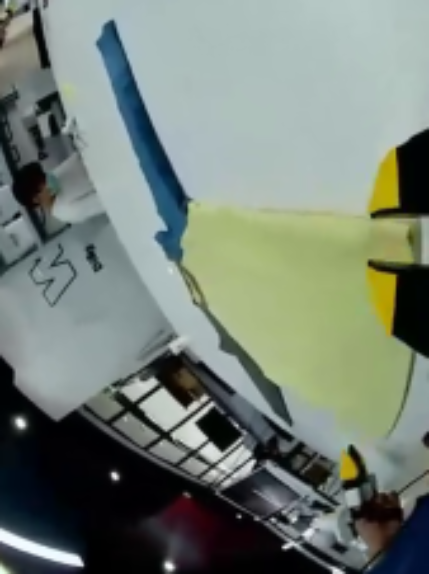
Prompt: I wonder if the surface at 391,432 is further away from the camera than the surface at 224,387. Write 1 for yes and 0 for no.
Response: 0

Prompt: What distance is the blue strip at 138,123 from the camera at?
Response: Approximately 0.30 meters

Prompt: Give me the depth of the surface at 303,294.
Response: Approximately 0.25 meters

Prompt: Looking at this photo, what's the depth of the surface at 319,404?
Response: Approximately 0.41 meters

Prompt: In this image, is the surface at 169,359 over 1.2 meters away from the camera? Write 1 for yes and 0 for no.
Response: 1

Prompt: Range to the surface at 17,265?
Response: Approximately 2.25 meters

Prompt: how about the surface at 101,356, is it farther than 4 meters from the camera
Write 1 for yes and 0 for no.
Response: 0

